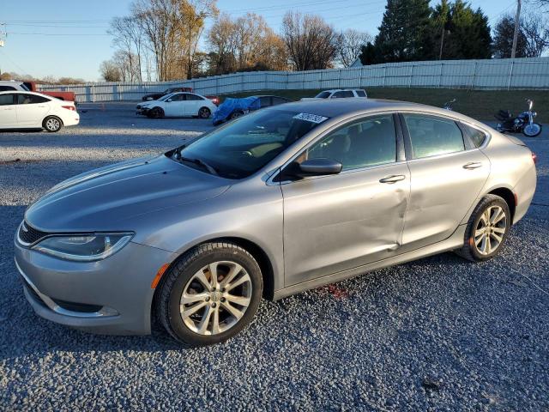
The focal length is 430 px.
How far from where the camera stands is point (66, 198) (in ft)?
9.80

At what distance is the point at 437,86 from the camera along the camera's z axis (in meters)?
33.2

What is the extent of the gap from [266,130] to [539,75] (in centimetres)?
3204

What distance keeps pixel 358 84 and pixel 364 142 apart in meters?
36.0

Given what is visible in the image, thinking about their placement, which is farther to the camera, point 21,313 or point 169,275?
point 21,313

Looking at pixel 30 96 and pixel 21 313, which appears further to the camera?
pixel 30 96

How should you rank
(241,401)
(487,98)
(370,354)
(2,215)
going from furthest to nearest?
(487,98)
(2,215)
(370,354)
(241,401)

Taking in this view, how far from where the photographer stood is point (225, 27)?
2525 inches

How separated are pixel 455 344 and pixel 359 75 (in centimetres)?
3715

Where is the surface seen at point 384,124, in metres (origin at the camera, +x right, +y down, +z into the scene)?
(0.93, -0.68, 3.59)

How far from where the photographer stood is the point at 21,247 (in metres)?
2.78

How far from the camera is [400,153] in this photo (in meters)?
3.56

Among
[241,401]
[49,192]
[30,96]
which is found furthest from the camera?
[30,96]

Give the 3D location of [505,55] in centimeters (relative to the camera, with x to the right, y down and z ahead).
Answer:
(2822, -1838, 5200)

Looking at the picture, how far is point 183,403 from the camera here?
7.61ft

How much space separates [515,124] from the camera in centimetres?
1536

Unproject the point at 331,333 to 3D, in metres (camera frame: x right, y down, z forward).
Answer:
(0.40, 0.90, 2.99)

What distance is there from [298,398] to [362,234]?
136 cm

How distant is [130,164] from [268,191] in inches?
61.7

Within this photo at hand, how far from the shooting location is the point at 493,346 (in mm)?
2877

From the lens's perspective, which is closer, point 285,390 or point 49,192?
point 285,390

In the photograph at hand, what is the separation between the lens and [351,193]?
10.5 ft

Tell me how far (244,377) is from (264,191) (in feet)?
3.87
